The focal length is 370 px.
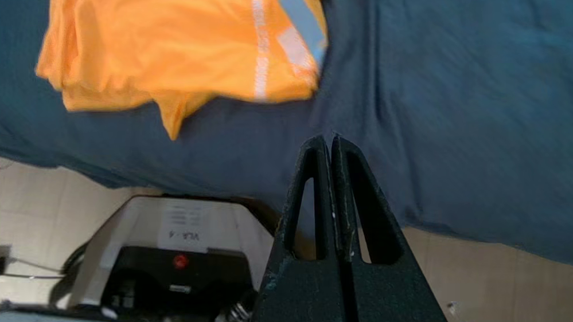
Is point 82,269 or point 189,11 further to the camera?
point 82,269

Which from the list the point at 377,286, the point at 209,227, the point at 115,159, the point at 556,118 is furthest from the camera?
the point at 209,227

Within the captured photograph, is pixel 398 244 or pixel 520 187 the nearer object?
pixel 398 244

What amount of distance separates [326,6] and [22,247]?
1.206 m

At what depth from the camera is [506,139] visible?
34.7cm

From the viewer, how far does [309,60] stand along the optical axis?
0.365 meters

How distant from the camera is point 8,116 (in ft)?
1.541

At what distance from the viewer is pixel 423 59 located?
363 millimetres

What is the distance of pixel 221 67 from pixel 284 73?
6.4 cm

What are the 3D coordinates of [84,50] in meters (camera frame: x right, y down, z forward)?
(-0.214, -0.117, 0.395)

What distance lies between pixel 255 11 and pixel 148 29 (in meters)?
0.115

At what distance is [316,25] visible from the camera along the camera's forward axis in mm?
363

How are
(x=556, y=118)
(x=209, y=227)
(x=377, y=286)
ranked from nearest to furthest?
(x=377, y=286) → (x=556, y=118) → (x=209, y=227)

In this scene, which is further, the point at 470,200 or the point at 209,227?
the point at 209,227

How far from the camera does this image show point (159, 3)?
0.381 m

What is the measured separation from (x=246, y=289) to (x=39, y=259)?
79.7 cm

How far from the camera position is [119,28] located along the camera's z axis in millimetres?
393

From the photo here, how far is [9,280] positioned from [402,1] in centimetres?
133.1

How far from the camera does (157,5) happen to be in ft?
1.252

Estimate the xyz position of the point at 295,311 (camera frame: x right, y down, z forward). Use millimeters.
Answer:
(2, 30, 74)

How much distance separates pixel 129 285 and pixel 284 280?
2.543 feet

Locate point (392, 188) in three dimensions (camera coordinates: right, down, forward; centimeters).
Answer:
(10.7, 2.8, 37.3)

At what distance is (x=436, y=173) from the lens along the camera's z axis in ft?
1.183
